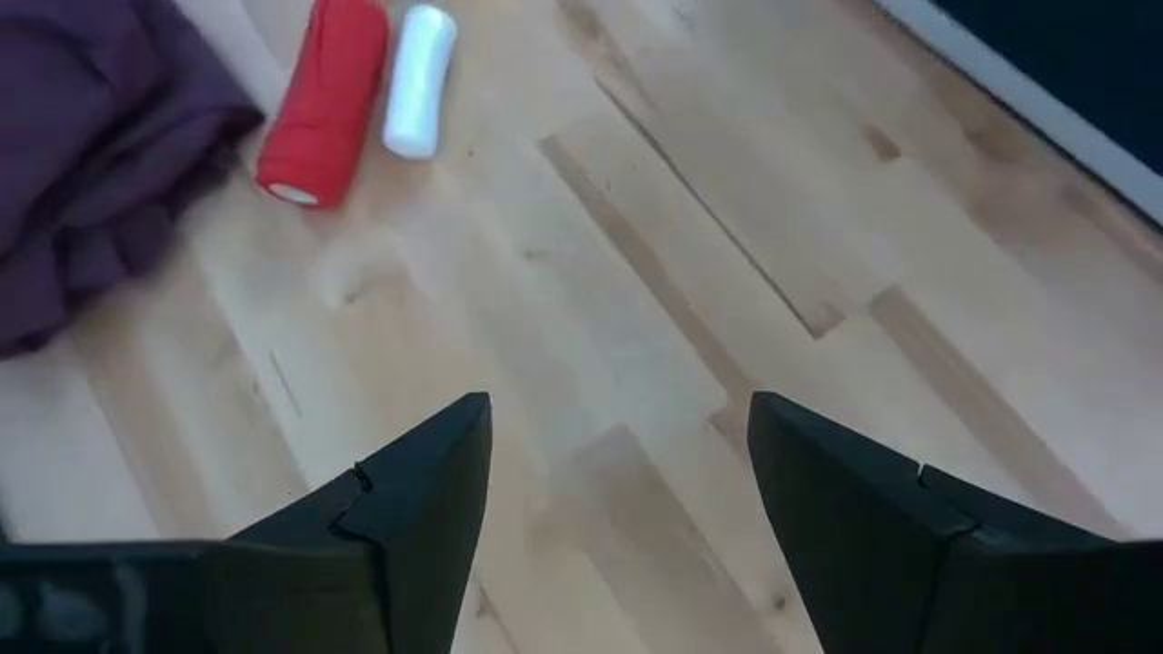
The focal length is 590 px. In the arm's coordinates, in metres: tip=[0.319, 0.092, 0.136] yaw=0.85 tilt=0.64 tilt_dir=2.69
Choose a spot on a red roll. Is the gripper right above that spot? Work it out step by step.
Red roll: pixel (309, 157)
Where the gripper would land: (671, 457)
Gap right in the picture: about -0.157 m
Gap up in the picture: about 0.135 m
Picture right, in the arm's axes = (cos(yaw), sin(yaw)) = (cos(0.85), sin(0.85)) = (0.660, 0.751)
Picture up, in the arm's axes = (-sin(yaw), cos(yaw)) = (-0.751, 0.660)
Move = gap right * picture right + gap up * picture up = -0.157 * (0.660, 0.751) + 0.135 * (-0.751, 0.660) = (-0.205, -0.029) m
Target = tip + move = (0.319, 0.092) + (-0.205, -0.029) = (0.114, 0.063) m
Length of the move = sqrt((-0.205)^2 + (-0.029)^2) = 0.207 m
Lined up (within 0.02 m)? 0.207 >= 0.02, so no
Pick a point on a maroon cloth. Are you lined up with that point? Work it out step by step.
Maroon cloth: pixel (128, 109)
Where the gripper would land: (671, 457)
Gap right in the picture: about -0.241 m
Gap up in the picture: about 0.157 m
Picture right, in the arm's axes = (cos(yaw), sin(yaw)) = (cos(0.85), sin(0.85)) = (0.660, 0.751)
Picture up, in the arm's axes = (-sin(yaw), cos(yaw)) = (-0.751, 0.660)
Move = gap right * picture right + gap up * picture up = -0.241 * (0.660, 0.751) + 0.157 * (-0.751, 0.660) = (-0.277, -0.077) m
Target = tip + move = (0.319, 0.092) + (-0.277, -0.077) = (0.042, 0.015) m
Length of the move = sqrt((-0.277)^2 + (-0.077)^2) = 0.288 m
Lined up (within 0.02 m)? 0.288 >= 0.02, so no
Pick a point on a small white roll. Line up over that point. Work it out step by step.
Small white roll: pixel (429, 26)
Where the gripper would land: (671, 457)
Gap right in the picture: about -0.108 m
Gap up in the picture: about 0.207 m
Picture right, in the arm's axes = (cos(yaw), sin(yaw)) = (cos(0.85), sin(0.85)) = (0.660, 0.751)
Picture up, in the arm's axes = (-sin(yaw), cos(yaw)) = (-0.751, 0.660)
Move = gap right * picture right + gap up * picture up = -0.108 * (0.660, 0.751) + 0.207 * (-0.751, 0.660) = (-0.227, 0.056) m
Target = tip + move = (0.319, 0.092) + (-0.227, 0.056) = (0.092, 0.148) m
Length of the move = sqrt((-0.227)^2 + 0.056^2) = 0.234 m
Already lined up (within 0.02 m)? 0.234 >= 0.02, so no
